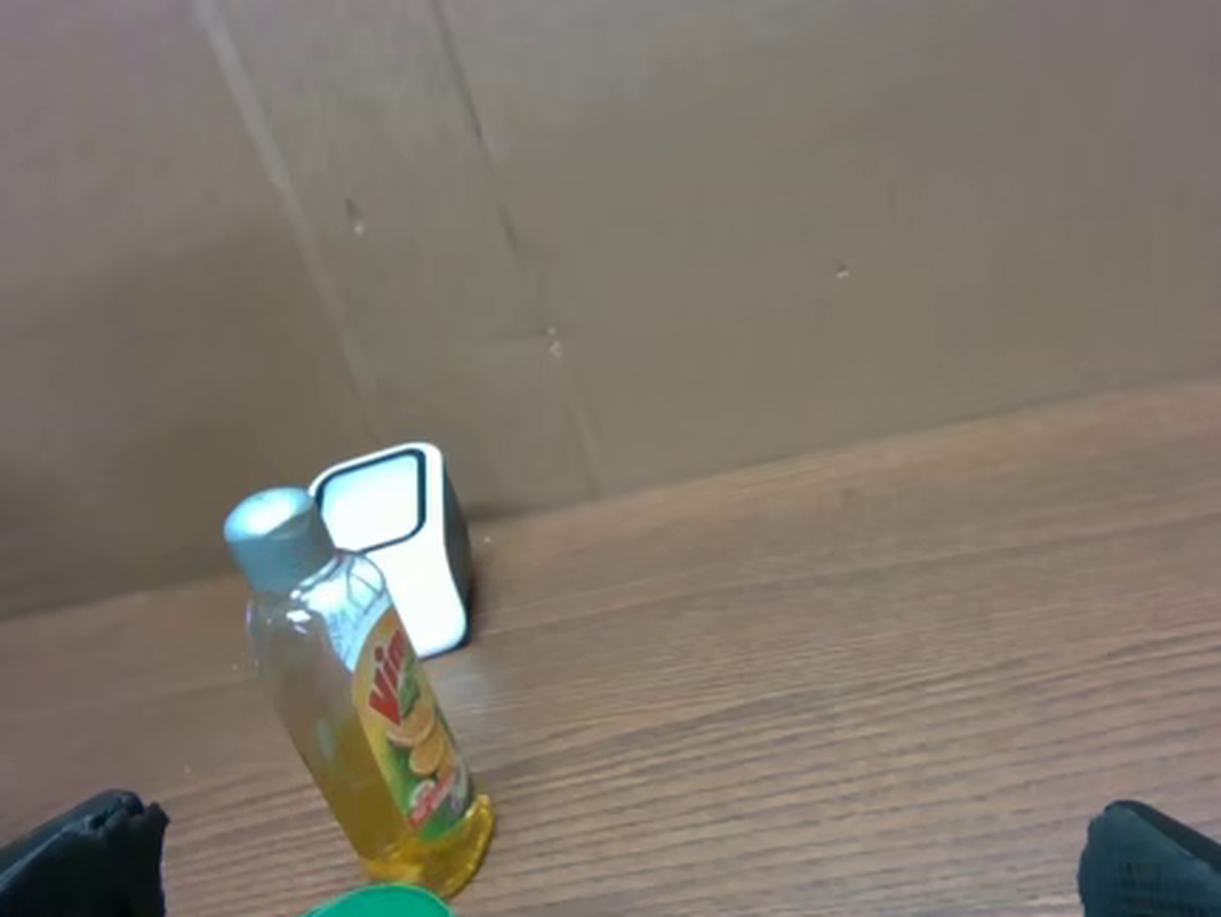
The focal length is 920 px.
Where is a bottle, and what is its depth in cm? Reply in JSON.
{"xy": [342, 668], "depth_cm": 31.5}
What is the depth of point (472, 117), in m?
0.555
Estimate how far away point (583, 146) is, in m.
0.555
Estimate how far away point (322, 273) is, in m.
0.613
